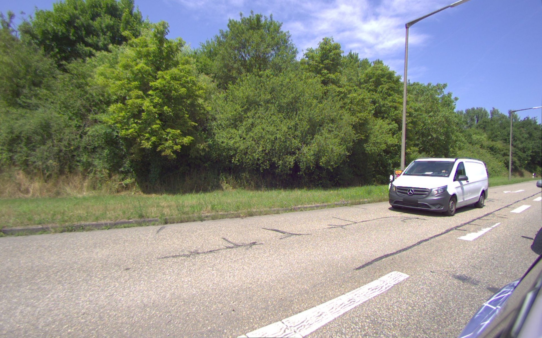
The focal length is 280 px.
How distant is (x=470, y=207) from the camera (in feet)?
34.8

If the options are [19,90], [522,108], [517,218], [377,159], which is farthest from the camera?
[522,108]

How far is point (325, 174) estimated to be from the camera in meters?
18.4

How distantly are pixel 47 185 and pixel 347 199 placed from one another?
39.9ft

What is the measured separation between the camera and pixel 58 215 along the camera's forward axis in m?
6.54

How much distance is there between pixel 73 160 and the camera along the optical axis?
13898 millimetres

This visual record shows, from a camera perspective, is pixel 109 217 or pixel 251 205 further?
pixel 251 205

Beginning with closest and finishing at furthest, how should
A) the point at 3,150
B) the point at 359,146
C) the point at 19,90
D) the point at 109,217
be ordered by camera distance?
1. the point at 109,217
2. the point at 3,150
3. the point at 19,90
4. the point at 359,146

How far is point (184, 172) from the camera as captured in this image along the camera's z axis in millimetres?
15237

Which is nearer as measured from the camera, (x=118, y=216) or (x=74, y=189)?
(x=118, y=216)

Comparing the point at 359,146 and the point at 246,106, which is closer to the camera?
the point at 246,106

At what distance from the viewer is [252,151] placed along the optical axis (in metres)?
14.2

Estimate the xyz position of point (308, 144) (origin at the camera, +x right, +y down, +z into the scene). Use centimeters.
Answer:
(209, -106, 1432)

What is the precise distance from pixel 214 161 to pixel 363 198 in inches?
328

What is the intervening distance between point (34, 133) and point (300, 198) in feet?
39.1

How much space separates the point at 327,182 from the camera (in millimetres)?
18142

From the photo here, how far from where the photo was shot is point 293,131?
15560mm

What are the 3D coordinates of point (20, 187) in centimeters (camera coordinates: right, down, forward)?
(-978, 83, 1110)

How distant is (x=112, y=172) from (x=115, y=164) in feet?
1.24

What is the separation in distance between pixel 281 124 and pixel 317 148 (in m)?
2.23

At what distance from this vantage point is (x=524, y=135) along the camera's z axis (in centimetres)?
5644

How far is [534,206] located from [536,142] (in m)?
59.2

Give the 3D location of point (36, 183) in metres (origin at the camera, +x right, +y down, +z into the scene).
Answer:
(-9.28, 0.69, 11.25)
